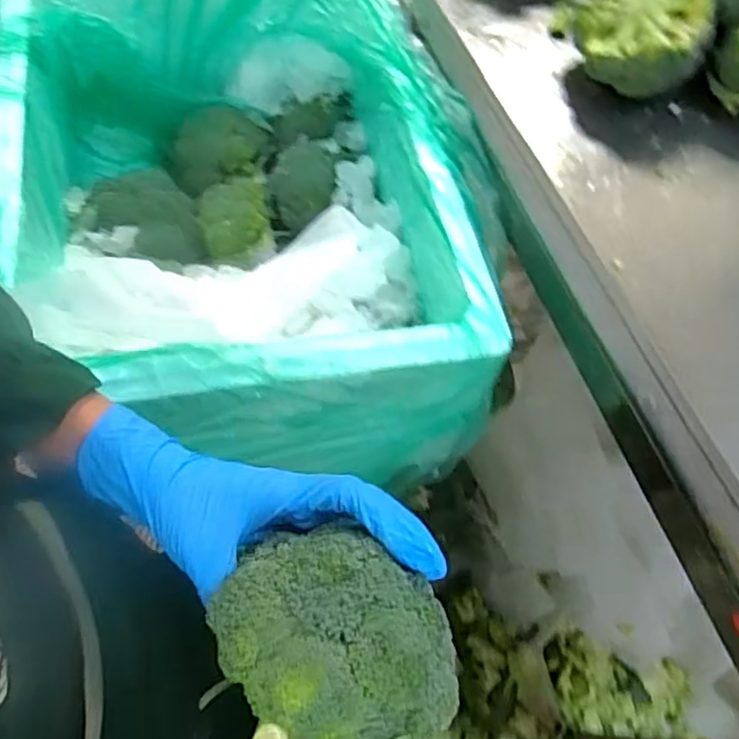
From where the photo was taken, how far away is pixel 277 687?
10.65 inches

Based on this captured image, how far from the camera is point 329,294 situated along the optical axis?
64.2 centimetres

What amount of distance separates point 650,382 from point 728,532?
113 millimetres

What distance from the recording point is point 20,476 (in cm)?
34.8

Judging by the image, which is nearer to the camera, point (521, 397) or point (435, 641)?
point (435, 641)

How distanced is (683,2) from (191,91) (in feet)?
1.76

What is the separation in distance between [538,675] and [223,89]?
34.27 inches

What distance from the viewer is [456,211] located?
583 millimetres

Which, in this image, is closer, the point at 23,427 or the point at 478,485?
the point at 23,427

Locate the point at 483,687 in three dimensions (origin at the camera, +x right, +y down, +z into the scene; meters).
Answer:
(0.149, 0.420, 0.878)

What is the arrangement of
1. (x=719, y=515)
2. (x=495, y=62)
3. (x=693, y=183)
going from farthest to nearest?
(x=495, y=62)
(x=693, y=183)
(x=719, y=515)

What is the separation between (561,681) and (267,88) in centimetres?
92.4

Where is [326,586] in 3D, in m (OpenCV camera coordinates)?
(-0.019, 0.094, 0.284)

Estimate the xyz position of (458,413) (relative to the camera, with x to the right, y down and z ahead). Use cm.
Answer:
(8.2, 4.1, 61.2)

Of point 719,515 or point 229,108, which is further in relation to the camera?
point 229,108

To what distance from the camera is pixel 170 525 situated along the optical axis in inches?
13.22

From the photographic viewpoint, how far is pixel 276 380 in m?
0.50

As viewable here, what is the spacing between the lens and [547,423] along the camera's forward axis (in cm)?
97.7

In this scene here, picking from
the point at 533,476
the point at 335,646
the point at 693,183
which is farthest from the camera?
the point at 533,476

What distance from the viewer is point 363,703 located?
271mm

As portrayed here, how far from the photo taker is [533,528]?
954mm

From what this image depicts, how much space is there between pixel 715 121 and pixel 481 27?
0.25 m

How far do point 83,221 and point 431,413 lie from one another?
423 mm
